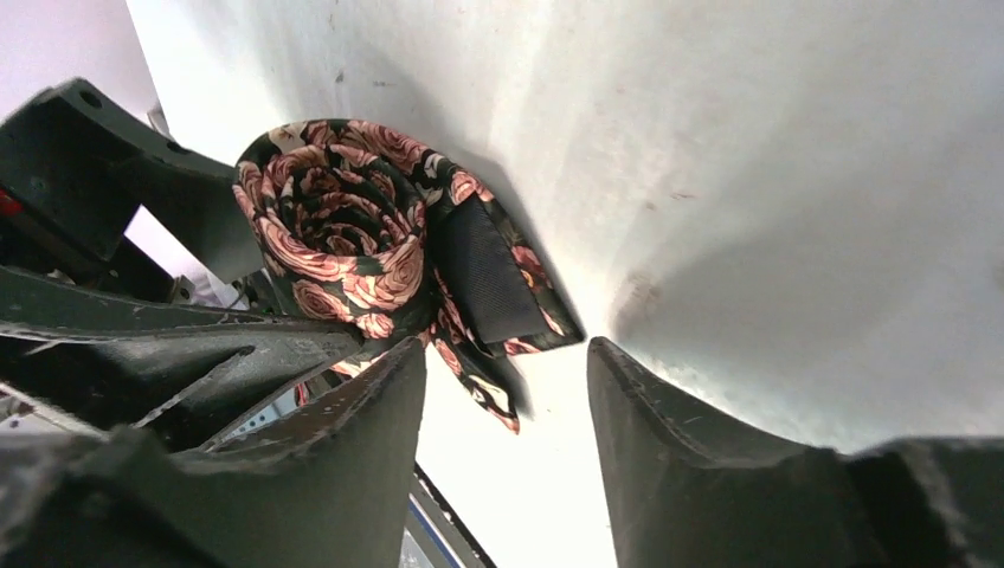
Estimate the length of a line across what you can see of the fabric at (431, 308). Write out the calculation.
Actual span ≈ 14.8 cm
Edge pixels: (289, 125), (518, 419)
Span in pixels = sqrt((518 - 289)^2 + (419 - 125)^2) = 373 px
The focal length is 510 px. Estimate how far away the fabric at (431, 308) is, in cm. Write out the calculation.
Depth = focal length * actual span / span in pixels = 510 * 14.8 / 373 = 20.2 cm
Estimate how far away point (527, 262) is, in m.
0.161
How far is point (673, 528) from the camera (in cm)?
7.3
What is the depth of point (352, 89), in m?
0.203
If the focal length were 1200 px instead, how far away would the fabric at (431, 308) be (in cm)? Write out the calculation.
Depth = focal length * actual span / span in pixels = 1200 * 14.8 / 373 = 47.6 cm
